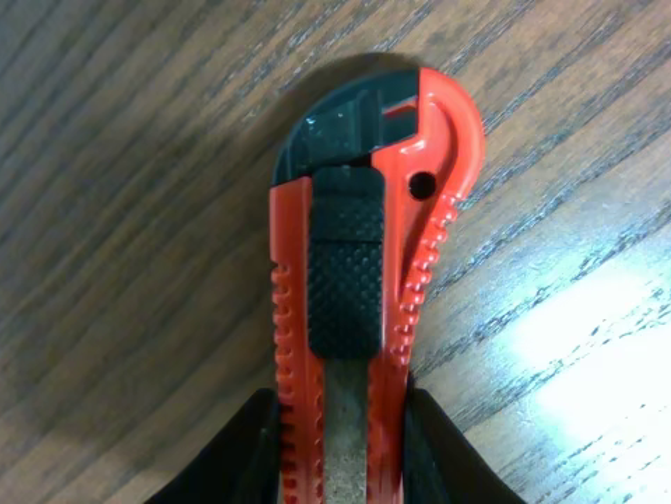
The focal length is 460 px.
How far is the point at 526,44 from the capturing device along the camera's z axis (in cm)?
8.3

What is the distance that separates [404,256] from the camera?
8.4 cm

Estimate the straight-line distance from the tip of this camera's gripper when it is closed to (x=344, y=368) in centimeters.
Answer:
1.5

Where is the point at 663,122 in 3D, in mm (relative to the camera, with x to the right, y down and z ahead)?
(60, -24, 83)

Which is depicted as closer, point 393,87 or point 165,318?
point 393,87

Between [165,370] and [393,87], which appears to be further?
[165,370]

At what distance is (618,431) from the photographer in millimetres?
94

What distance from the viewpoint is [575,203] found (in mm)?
87

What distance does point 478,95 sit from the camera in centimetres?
8.5

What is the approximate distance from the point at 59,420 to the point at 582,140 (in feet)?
0.43

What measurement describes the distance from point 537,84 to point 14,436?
141 mm

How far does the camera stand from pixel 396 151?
3.14 inches

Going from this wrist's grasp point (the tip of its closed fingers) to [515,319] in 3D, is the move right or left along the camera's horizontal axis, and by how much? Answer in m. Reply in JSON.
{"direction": "right", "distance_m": 0.037}

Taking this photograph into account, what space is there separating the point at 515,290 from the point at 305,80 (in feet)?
0.19

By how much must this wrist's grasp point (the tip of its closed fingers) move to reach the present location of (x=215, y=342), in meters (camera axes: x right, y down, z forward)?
(-0.026, -0.014, 0.004)

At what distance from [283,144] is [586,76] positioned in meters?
0.06

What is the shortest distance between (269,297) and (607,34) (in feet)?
0.27

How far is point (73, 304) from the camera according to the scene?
0.333ft

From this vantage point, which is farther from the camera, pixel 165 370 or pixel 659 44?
pixel 165 370

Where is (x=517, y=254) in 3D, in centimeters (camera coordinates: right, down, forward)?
(3.6, 0.0, 8.9)

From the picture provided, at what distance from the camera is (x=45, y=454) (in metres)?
0.11

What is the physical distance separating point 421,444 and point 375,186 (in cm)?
4.3

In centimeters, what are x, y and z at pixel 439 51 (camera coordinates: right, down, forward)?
(1.9, -3.8, 8.5)

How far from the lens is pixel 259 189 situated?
0.09m
